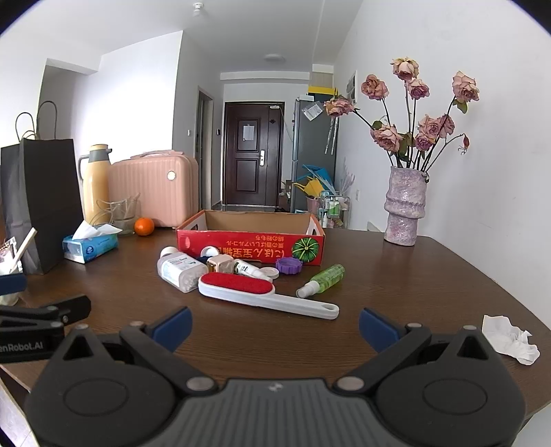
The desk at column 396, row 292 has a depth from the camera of 18 inches.
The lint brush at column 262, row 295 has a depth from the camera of 16 inches.
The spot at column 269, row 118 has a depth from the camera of 182 inches.
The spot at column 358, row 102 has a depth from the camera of 78 inches.
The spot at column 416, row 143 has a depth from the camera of 23 inches.
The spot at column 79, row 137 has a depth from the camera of 105 inches.
